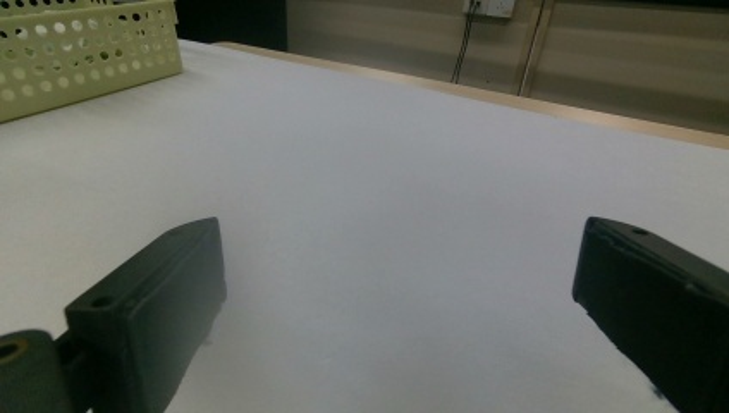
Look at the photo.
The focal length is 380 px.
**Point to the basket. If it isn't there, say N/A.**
(85, 52)

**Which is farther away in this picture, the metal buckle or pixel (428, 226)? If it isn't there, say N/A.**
N/A

